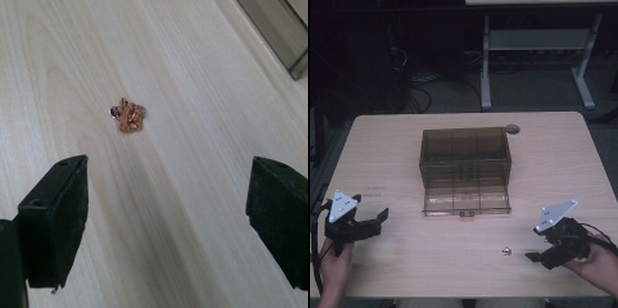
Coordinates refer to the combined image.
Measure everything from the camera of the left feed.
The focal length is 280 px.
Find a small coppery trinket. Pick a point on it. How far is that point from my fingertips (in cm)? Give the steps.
Where the fingertips would meet: pixel (162, 169), depth ≈ 11.2 cm
Small coppery trinket: pixel (127, 116), depth ≈ 16.1 cm
Forward = object depth − fingertip depth = 16.1 − 11.2 = 4.9 cm
Right of the fingertips ≈ -1.6 cm
Down from the fingertips ≈ -2.8 cm
Straight-line distance = √(forward² + right² + down²) = √(4.9² + (-1.6)² + (-2.8)²) = 5.9 cm
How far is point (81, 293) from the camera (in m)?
0.139
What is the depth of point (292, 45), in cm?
16.1
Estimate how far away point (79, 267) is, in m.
0.142
